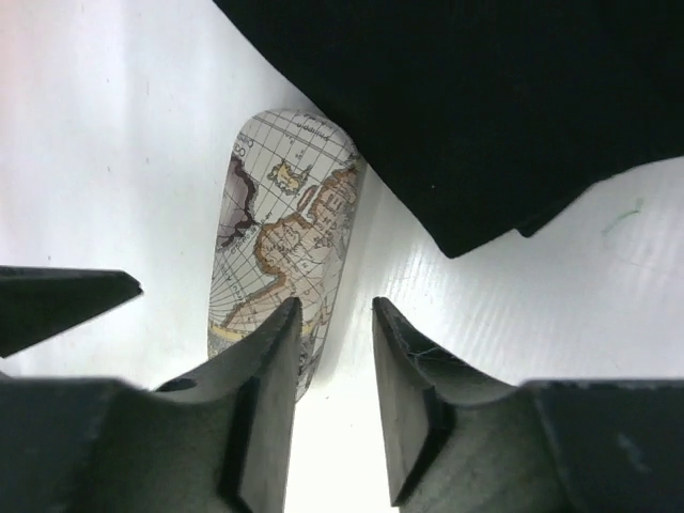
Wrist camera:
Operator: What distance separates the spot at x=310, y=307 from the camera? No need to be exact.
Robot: 19 centimeters.
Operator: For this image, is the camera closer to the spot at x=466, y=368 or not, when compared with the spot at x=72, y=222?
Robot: Yes.
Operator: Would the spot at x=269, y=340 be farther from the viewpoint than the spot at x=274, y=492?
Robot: Yes.
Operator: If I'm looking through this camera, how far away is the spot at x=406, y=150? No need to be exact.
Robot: 17 centimeters.
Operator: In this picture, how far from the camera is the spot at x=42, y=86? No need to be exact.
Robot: 30 centimeters.
